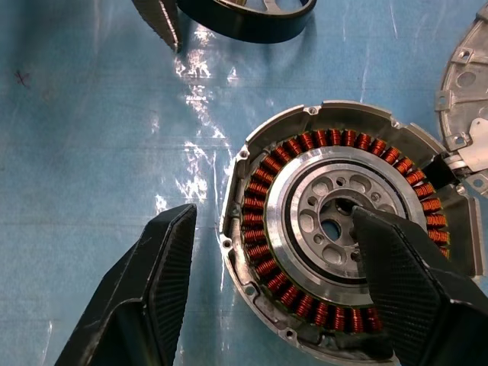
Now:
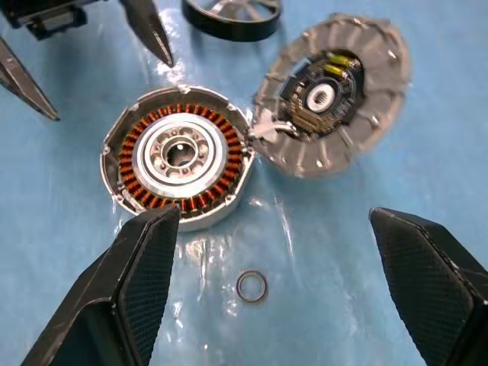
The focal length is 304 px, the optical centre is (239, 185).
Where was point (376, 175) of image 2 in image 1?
hidden
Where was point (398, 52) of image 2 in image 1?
out of view
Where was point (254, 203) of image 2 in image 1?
hidden
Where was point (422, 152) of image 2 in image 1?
hidden
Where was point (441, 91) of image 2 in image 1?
out of view
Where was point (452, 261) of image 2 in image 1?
on the gripper
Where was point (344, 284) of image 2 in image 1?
out of view
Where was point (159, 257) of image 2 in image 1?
on the gripper
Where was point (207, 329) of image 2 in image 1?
out of view
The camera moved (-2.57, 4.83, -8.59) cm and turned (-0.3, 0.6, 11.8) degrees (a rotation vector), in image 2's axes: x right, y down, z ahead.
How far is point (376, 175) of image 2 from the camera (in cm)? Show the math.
In image 1: hidden, so can't triangulate
Depth by eye ≈ 22.0 cm
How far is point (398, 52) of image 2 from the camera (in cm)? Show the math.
In image 1: out of view, so can't triangulate
Depth by eye ≈ 14.4 cm
